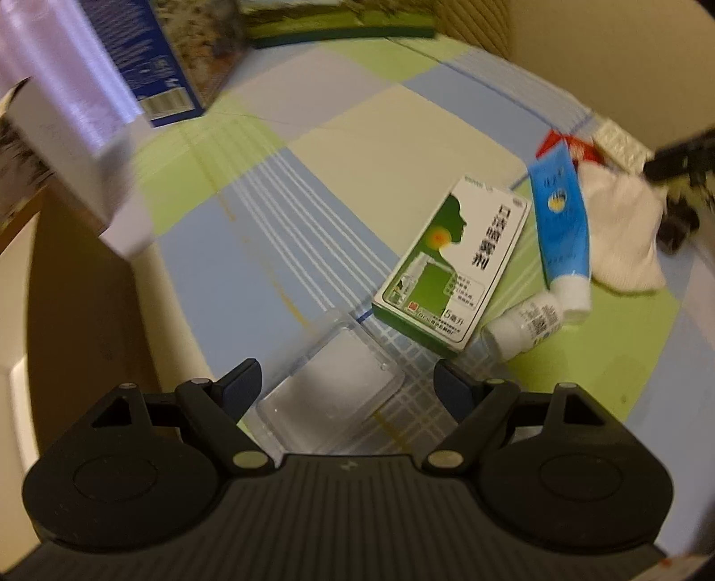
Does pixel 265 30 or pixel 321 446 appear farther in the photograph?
pixel 265 30

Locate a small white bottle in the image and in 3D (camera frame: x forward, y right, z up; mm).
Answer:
(523, 329), at (161, 92, -24)

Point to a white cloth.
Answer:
(625, 237)

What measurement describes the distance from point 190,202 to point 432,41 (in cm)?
36.6

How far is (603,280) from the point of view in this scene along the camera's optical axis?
0.581 ft

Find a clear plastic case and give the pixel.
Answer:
(330, 393)

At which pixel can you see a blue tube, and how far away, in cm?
(561, 224), 19.3 cm

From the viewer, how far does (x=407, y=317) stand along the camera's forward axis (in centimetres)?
16.9

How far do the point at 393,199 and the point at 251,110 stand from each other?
21.0 cm

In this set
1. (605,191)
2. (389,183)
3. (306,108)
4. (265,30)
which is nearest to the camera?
(605,191)

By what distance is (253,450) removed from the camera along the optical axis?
0.063 m

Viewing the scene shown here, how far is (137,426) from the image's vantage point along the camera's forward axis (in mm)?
63

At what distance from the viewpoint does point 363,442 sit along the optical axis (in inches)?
6.74

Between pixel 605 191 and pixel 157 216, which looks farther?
pixel 157 216

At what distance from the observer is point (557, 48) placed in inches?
21.61

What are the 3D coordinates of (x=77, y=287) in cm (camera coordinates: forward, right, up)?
(15.2, -16.6, -0.2)

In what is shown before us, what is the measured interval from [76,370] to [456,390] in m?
0.174

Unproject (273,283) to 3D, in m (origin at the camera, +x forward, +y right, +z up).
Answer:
(0.222, -0.053, 0.000)

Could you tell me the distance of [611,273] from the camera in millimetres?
172

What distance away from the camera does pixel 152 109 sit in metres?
0.320

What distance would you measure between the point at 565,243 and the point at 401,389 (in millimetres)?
139

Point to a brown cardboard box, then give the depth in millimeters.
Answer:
(85, 286), 162 millimeters
